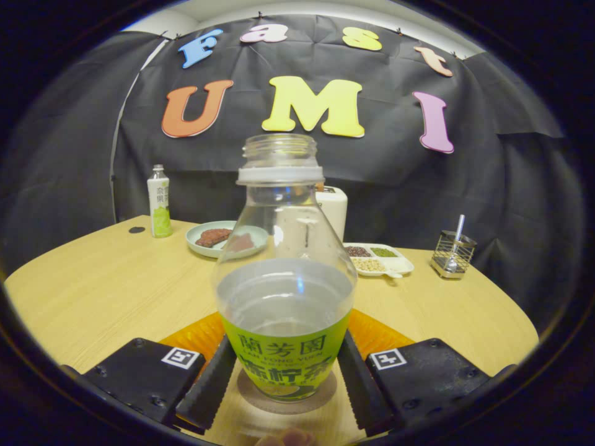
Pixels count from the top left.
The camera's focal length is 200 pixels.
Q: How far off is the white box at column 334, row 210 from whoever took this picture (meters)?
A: ~0.317 m.
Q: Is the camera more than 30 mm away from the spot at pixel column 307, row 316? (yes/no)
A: Yes.
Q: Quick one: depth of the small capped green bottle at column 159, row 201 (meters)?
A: ~0.426 m.
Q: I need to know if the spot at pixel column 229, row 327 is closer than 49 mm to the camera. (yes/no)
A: No.
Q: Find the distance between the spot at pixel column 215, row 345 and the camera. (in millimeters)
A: ~83 mm.
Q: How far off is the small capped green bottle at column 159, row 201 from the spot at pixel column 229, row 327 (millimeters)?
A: ~490 mm.
